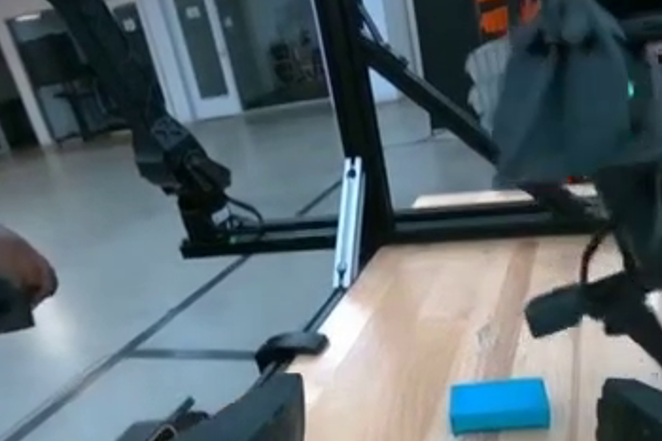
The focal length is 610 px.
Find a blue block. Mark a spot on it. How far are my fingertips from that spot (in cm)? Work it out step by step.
Where the fingertips would meet: at (448, 396), depth ≈ 10.9 cm
Blue block: at (492, 405), depth ≈ 38.4 cm
Forward = object depth - fingertip depth = 38.4 - 10.9 = 27.5 cm
Right of the fingertips ≈ 5.5 cm
Down from the fingertips ≈ 5.3 cm
Distance = √(forward² + right² + down²) = √(27.5² + 5.5² + 5.3²) = 28.5 cm
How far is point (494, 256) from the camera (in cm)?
63.6
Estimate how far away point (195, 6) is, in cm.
471.5
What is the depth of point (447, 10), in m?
4.032
